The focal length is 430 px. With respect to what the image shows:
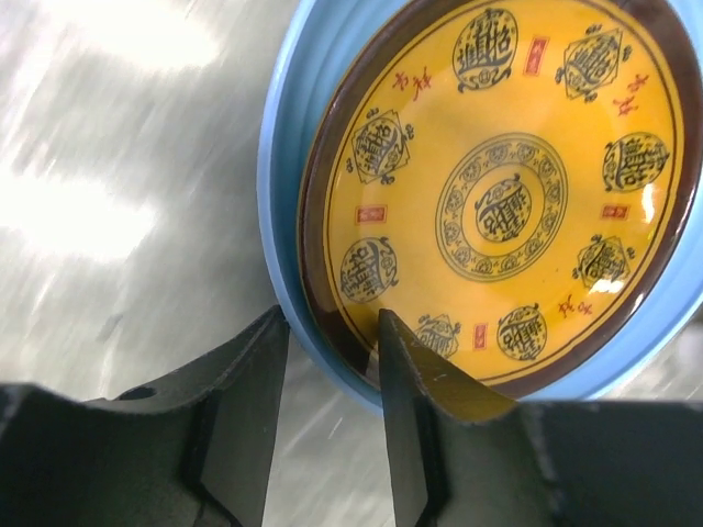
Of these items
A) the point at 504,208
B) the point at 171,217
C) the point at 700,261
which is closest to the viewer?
the point at 171,217

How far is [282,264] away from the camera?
134 millimetres

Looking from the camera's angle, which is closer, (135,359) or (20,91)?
(20,91)

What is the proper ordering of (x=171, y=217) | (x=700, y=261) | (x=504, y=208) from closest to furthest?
1. (x=171, y=217)
2. (x=504, y=208)
3. (x=700, y=261)

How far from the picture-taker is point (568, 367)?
184 millimetres

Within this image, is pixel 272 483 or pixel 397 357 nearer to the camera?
pixel 397 357

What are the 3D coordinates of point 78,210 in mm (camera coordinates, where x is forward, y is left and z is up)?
(128, 82, 17)

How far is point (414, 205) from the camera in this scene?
5.78 inches

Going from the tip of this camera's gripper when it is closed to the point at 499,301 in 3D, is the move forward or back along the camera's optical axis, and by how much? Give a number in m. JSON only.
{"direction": "forward", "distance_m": 0.024}

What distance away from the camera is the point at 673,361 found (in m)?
0.24

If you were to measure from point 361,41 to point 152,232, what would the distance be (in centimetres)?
8.8

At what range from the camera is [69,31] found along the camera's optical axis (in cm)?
11.3

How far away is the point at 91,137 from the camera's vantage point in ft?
0.40

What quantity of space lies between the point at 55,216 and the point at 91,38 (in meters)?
0.05

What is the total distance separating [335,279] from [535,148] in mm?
86

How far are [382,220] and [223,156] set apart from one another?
5.5cm

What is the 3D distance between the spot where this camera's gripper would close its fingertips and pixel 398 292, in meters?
0.03

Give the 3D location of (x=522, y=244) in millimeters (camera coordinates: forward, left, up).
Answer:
(167, -67, 9)

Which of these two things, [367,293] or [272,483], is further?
[272,483]

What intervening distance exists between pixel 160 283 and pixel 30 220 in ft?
0.13

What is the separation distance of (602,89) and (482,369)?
0.11m

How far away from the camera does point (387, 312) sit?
0.14m

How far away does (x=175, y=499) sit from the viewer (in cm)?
6.2

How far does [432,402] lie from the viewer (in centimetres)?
7.0

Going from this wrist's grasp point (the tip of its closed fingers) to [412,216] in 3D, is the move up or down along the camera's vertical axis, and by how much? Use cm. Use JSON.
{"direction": "up", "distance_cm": 3.5}

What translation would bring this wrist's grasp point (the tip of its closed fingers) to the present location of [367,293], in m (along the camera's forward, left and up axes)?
(0.002, -0.012, 0.008)

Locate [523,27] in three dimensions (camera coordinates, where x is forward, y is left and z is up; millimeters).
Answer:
(131, -54, 74)
